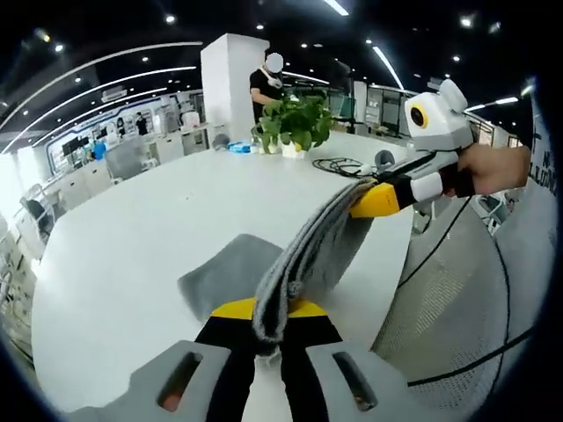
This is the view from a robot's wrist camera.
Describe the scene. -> Two grippers with yellow parts hold a grey cloth above a white table in a bright office-like room. Green leafy plants sit at the far side of the table near a white pillar. People and workstations are visible in the background.
what depth is the point at (x=295, y=119) at
I need it in meters. -> 0.710
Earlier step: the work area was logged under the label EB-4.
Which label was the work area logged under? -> EB-4
Next, the distance between the grey towel at (x=299, y=255) and the point at (x=295, y=119). I need it in meters. -> 0.726
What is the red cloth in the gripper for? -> The cloth in the gripper is grey, not red, and its purpose isn't shown.
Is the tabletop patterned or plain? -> Plain white
